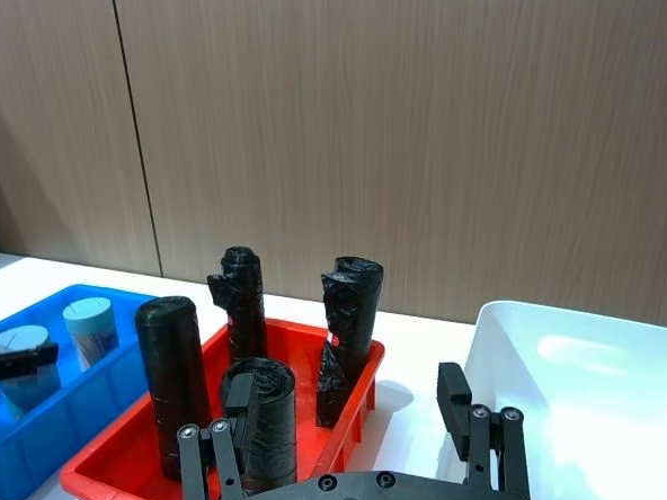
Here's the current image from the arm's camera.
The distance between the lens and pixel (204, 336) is 60.4 cm.
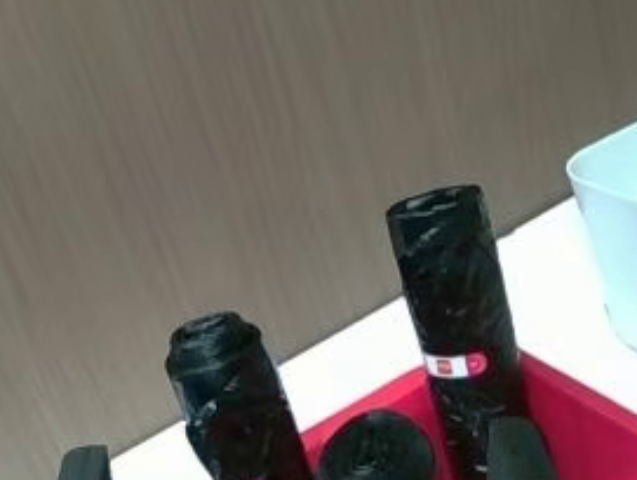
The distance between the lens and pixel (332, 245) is 64.7 cm.
